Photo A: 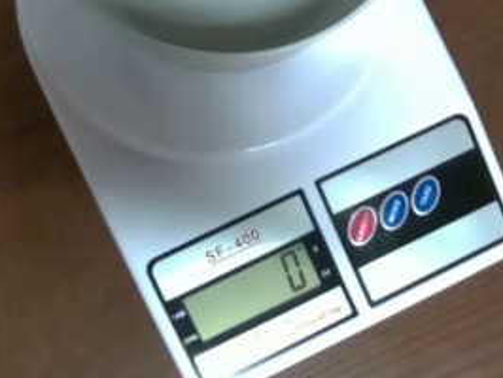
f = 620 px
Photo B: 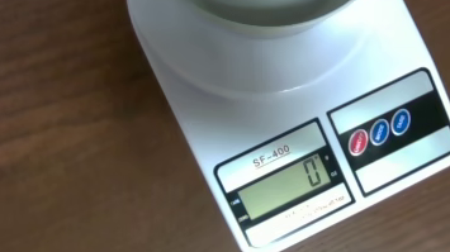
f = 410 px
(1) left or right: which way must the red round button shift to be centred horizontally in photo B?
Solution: left
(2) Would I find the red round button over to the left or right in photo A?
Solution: right
